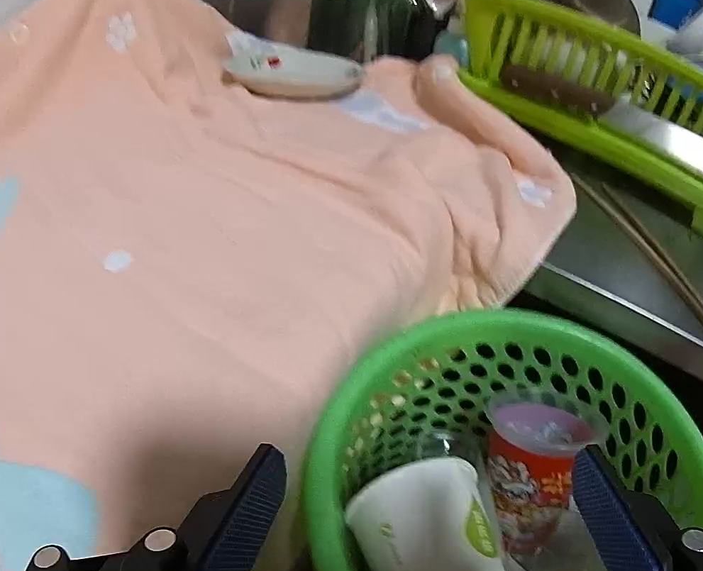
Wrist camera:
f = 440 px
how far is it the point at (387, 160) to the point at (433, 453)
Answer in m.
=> 0.234 m
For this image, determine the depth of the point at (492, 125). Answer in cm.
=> 40.5 cm
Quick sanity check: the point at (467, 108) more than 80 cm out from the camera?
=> no
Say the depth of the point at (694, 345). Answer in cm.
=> 25.4 cm
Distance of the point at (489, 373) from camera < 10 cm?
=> no
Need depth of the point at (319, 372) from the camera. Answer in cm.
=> 20.6 cm
